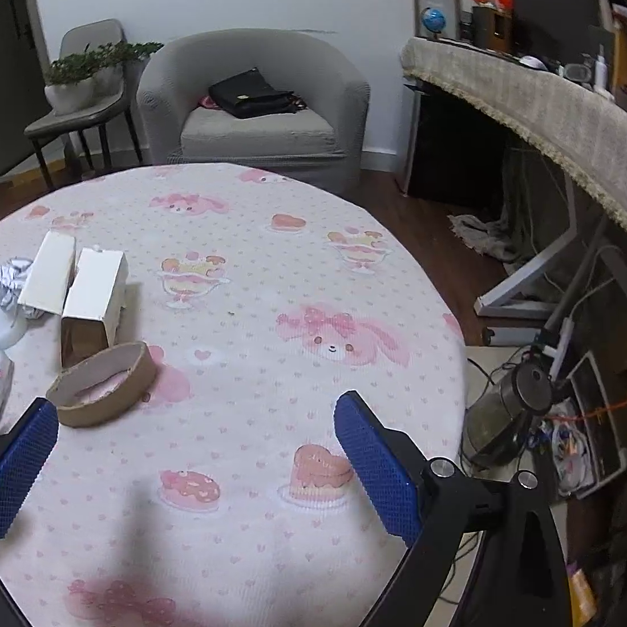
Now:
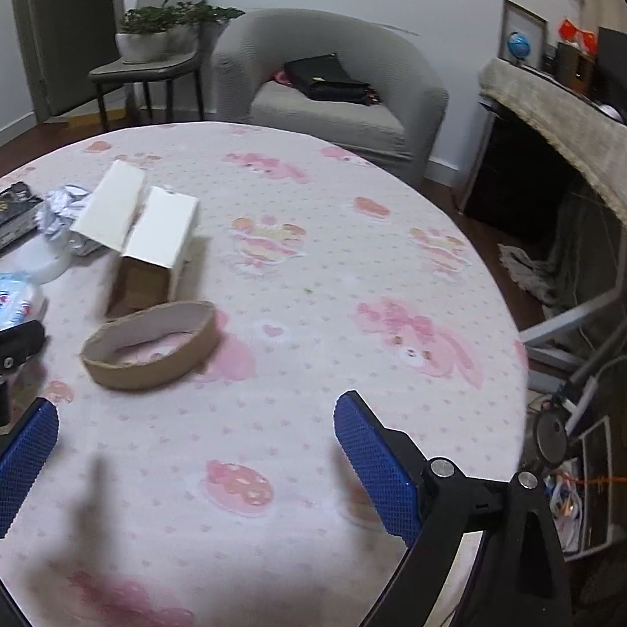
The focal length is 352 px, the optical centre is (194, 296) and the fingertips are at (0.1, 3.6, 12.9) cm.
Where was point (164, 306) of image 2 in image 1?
[105, 351]
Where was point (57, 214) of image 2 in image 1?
[7, 287]
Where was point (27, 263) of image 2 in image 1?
out of view
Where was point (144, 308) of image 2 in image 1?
[89, 356]
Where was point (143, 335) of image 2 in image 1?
[93, 378]
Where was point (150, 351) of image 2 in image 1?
[102, 390]
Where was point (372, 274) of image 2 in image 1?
[291, 285]
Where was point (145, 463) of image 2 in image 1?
[112, 482]
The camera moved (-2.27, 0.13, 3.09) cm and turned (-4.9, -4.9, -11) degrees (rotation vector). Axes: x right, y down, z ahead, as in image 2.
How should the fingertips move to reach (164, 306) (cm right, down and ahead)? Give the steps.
In image 1: (105, 351)
Lens distortion: too large to triangulate
Depth by eye ≈ 16.5 cm
Right of the camera = (x - centre x) * depth / focal length = (164 - 194) * 16.5 / 352 = -1.4 cm
Down from the camera = (y - centre y) * depth / focal length = (306 - 296) * 16.5 / 352 = 0.5 cm
From the fingertips = (right, down, depth) - fingertips = (-1.4, 0.5, 16.5) - (0.1, 3.6, 12.9) = (-1.5, -3.1, 3.6) cm
If I closed now, would that point be between the fingertips? no
